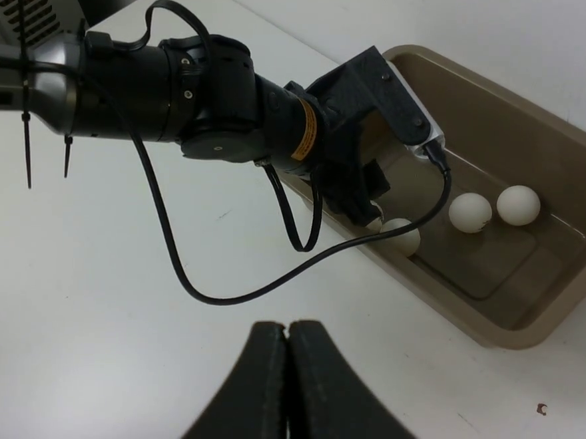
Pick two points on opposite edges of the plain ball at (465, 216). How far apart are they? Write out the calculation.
Physical size ~ 4.0 cm
Opposite edges: (455, 227), (484, 198)
Size in pixels = sqrt((484 - 455)**2 + (227 - 198)**2) = 41 px
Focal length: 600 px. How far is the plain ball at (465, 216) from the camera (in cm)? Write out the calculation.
Depth = focal length * physical size / size in pixels = 600 * 4.0 / 41 = 58.5 cm
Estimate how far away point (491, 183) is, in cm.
66.1
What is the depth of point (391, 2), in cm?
66.3
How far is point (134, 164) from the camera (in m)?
0.733
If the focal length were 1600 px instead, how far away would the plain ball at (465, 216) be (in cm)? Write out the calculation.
Depth = focal length * physical size / size in pixels = 1600 * 4.0 / 41 = 156.1 cm
